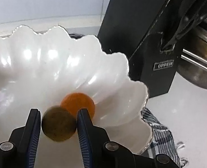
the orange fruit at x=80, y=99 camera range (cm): 21
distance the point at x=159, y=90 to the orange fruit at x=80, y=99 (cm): 15
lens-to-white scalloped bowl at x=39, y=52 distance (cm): 27
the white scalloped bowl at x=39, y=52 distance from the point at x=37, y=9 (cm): 10
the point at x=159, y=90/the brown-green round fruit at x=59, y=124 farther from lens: point at x=159, y=90
